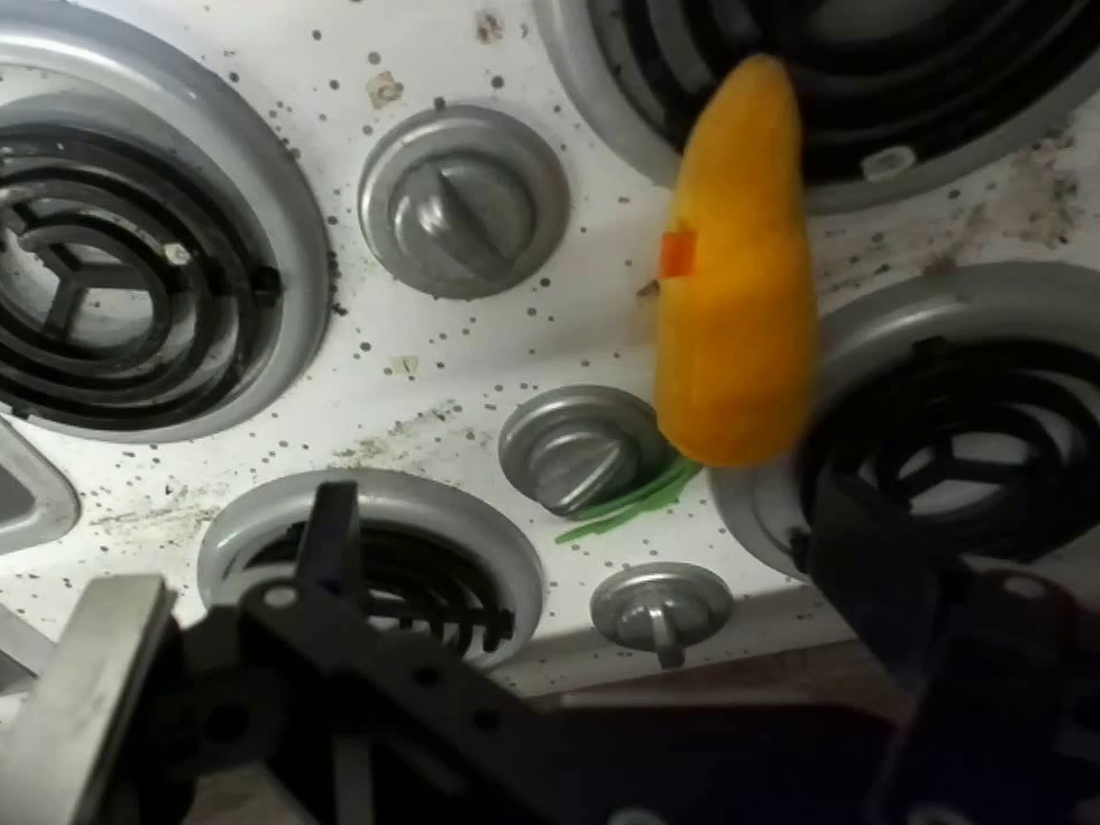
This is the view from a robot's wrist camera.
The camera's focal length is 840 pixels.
From this photo, how wide is the orange carrot at (740,275) in centimeters? Answer in JSON. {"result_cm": 3.3}
Can u tell how long the orange carrot at (740,275) is
Report lengths in centimeters. Answer in JSON. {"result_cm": 9.8}
camera to the orange carrot at (740,275) distance pls
Report lengths in centimeters. Answer in JSON. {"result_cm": 18.2}
